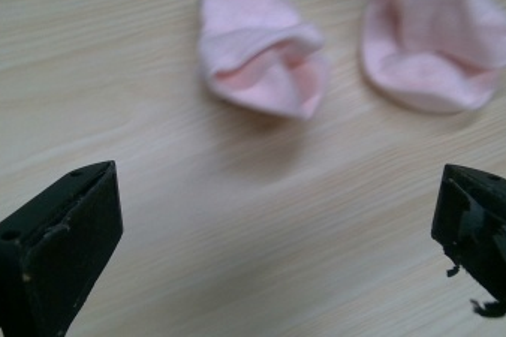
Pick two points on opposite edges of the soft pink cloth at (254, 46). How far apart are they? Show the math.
Real span ≈ 5.3 cm
Edge pixels: (199, 44), (317, 50)
Span in the image = sqrt((317 - 199)^2 + (50 - 44)^2) = 118 px
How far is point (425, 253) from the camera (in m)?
0.156
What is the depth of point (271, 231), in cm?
15.7
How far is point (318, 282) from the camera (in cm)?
14.9
